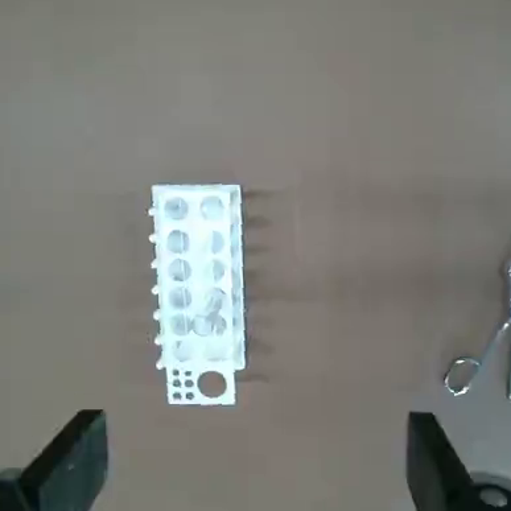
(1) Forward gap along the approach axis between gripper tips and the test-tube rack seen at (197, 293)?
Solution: Approx. 35.0 centimeters.
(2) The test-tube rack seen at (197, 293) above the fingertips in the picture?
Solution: Yes.
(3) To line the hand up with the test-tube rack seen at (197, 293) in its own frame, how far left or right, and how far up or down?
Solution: Left by 8.7 centimeters, then down by 3.5 centimeters.
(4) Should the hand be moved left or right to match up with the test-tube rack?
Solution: Left.
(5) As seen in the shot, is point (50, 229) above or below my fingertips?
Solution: Above.
